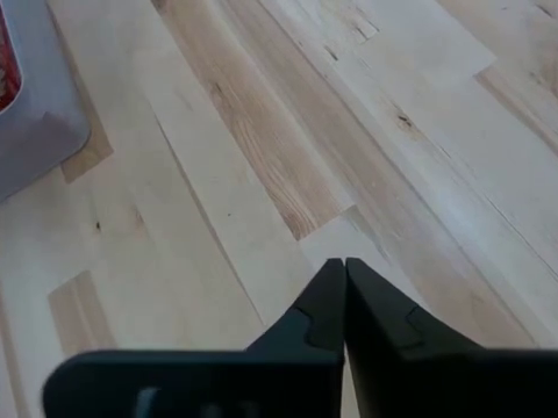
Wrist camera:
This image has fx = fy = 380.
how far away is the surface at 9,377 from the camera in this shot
Roughly 0.262 m.
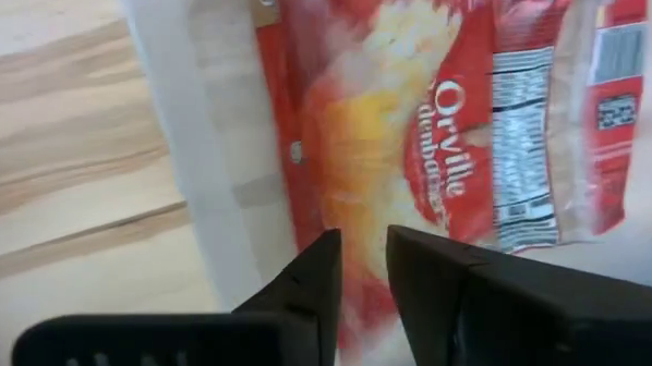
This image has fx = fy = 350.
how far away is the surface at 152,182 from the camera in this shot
Roughly 0.162 m.
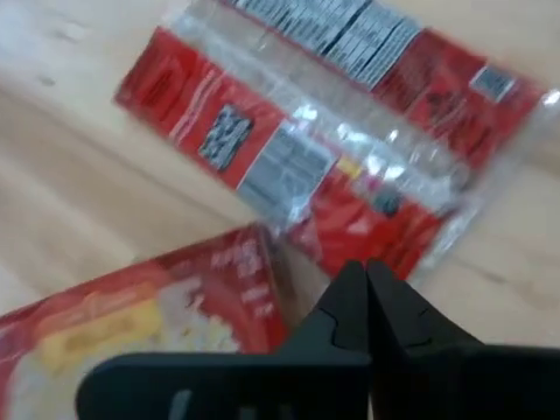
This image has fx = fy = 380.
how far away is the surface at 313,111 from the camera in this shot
Roughly 0.165 m.
